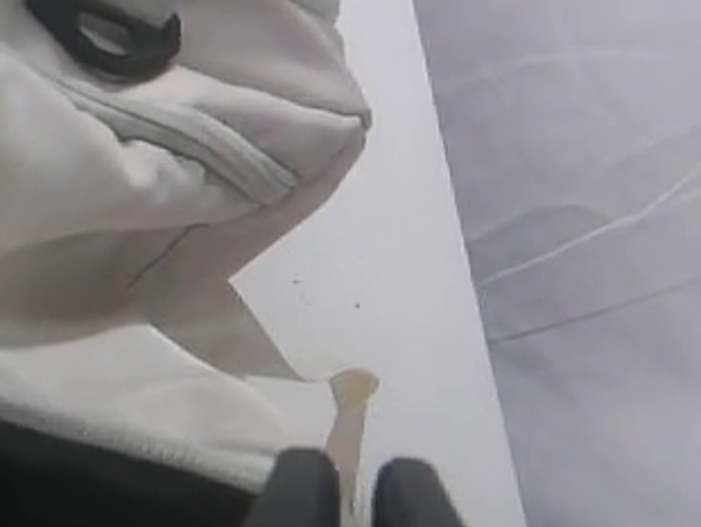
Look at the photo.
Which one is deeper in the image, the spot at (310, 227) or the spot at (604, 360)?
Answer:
The spot at (604, 360), I'd say.
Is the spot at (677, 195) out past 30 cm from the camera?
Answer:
yes
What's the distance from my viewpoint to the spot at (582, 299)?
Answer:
I'd estimate 79.1 cm.
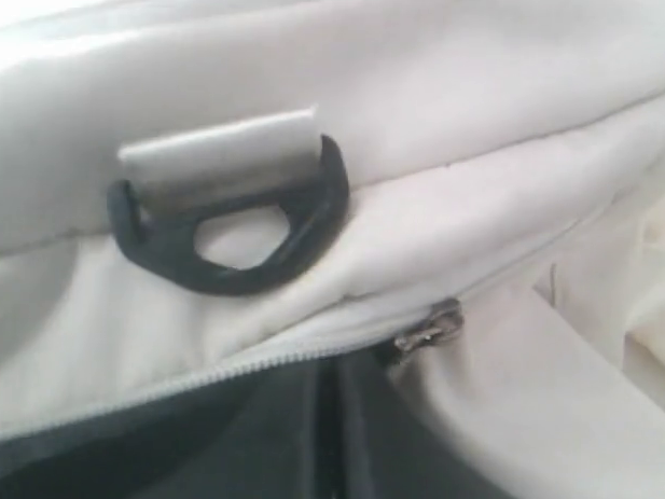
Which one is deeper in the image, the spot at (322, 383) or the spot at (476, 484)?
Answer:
The spot at (322, 383), I'd say.
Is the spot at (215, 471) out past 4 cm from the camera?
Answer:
yes
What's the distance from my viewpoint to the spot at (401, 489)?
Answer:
I'd estimate 6.4 cm.
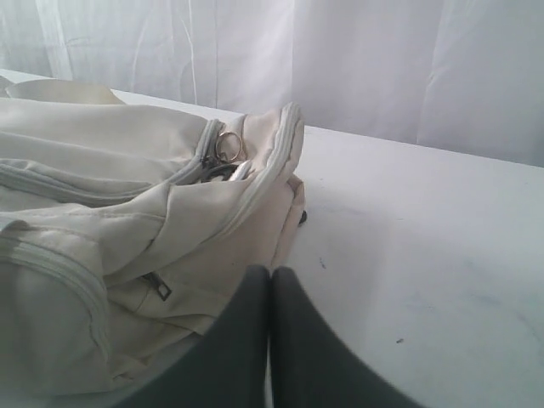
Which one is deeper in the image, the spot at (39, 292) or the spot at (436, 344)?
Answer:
The spot at (436, 344), I'd say.
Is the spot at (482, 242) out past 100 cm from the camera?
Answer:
no
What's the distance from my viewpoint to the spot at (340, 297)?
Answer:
I'd estimate 38.7 cm.
